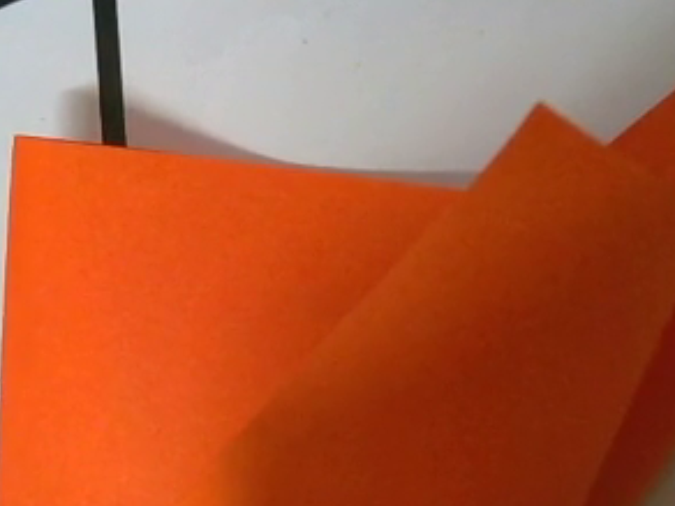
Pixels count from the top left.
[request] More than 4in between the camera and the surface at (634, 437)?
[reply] No.
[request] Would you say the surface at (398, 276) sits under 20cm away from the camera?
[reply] Yes.
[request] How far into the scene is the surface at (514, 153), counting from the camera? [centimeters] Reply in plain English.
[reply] The depth of the surface at (514, 153) is 7.4cm.
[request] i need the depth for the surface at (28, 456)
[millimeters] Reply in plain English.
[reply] The surface at (28, 456) appears at a camera distance of 105mm.
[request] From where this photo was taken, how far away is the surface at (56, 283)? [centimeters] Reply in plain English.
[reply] The range from the camera to the surface at (56, 283) is 10.1cm.
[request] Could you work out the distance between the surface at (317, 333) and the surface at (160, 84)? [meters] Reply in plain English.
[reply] Straight-line distance, the surface at (317, 333) to the surface at (160, 84): 0.035m.
